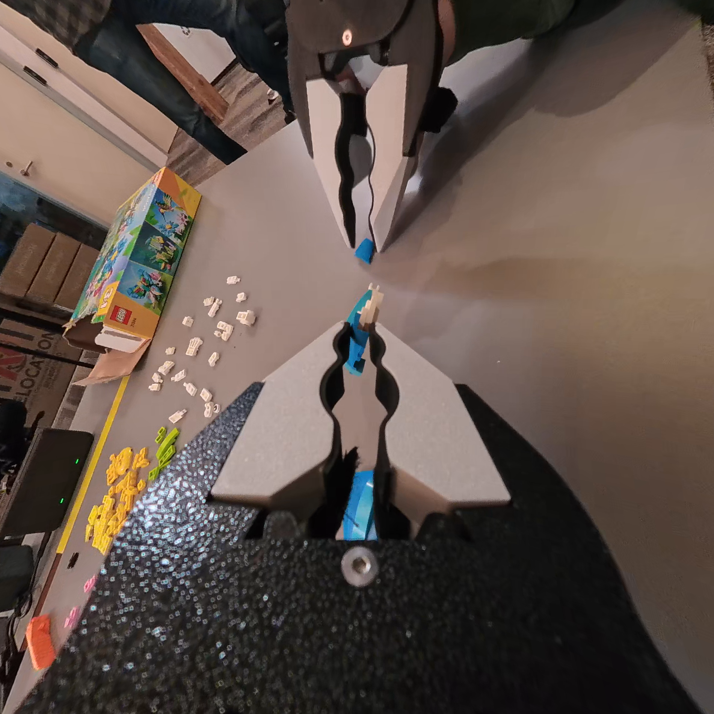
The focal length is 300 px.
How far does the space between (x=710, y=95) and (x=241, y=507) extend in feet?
0.845

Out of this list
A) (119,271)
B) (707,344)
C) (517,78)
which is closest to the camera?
(707,344)

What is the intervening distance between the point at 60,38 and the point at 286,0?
0.926 metres

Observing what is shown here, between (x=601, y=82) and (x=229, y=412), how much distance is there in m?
0.264

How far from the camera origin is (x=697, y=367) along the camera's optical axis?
4.61 inches

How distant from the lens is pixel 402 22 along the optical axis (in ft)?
0.492

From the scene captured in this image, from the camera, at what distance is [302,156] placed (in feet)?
1.151

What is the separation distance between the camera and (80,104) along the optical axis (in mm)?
3054

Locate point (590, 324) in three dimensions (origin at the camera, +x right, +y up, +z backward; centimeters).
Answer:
(10.9, 1.5, -14.1)

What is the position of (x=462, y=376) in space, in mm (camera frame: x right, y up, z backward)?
(58, -11, -168)

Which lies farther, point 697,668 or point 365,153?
point 365,153

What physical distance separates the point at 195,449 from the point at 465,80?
0.317m

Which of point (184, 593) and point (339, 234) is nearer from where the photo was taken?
point (184, 593)

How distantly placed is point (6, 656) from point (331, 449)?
0.643m

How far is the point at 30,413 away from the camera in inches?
110.04

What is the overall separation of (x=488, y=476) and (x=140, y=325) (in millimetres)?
488

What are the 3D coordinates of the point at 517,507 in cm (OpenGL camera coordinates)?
(3.3, -3.1, -6.2)

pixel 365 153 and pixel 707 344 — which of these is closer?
pixel 707 344

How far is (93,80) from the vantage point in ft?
10.459

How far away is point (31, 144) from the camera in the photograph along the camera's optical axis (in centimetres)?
282.0

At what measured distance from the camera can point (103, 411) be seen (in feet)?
1.480

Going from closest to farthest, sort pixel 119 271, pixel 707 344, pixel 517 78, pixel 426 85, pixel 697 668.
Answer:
pixel 697 668, pixel 707 344, pixel 426 85, pixel 517 78, pixel 119 271

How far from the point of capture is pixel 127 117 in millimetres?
3423
